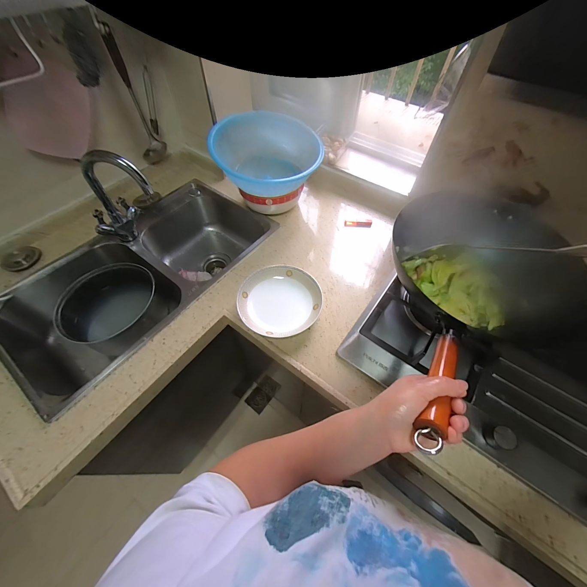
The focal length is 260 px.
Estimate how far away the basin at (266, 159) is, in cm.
74.8
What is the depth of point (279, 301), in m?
0.576
